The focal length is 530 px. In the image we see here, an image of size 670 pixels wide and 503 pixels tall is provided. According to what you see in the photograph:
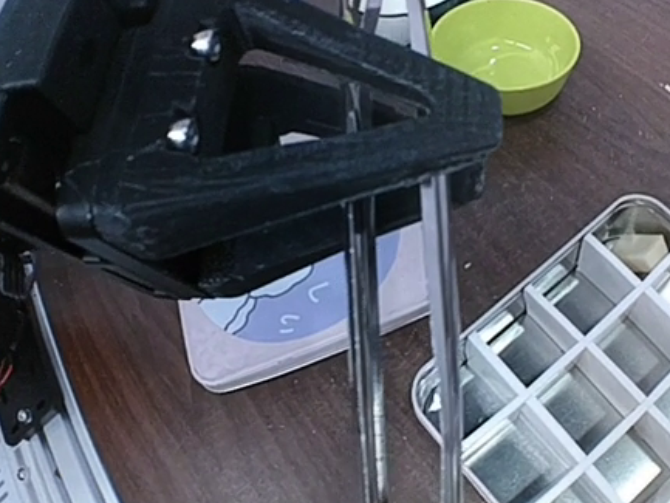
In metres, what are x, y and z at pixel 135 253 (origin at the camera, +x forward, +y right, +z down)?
(0.099, -0.039, 0.000)

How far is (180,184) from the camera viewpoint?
0.09 meters

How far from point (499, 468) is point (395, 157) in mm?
227

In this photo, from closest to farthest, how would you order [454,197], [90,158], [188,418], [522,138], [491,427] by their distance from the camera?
[90,158] → [454,197] → [491,427] → [188,418] → [522,138]

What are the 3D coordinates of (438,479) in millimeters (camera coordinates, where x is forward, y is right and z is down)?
(275, 57, 129)

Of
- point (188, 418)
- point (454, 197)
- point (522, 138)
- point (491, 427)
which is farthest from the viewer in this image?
point (522, 138)

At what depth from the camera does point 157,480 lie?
31.9 cm

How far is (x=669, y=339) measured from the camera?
0.25 m

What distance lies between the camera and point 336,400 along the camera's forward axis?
1.032 feet

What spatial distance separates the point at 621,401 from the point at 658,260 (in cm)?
8.6

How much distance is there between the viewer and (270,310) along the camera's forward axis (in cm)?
34.9

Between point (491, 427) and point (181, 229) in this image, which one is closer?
point (181, 229)

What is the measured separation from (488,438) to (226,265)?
17.5 centimetres

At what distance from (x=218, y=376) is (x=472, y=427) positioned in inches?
6.49

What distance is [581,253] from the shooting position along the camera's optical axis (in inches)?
11.10

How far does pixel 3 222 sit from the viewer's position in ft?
0.29

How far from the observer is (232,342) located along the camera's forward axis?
13.51 inches

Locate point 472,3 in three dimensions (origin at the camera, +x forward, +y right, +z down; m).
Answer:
(0.383, 0.106, -0.202)

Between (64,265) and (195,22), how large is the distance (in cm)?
40.4

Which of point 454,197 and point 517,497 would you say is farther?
point 517,497

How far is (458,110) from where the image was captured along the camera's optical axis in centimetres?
10.4

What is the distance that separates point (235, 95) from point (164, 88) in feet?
0.17

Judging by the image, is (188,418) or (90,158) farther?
(188,418)
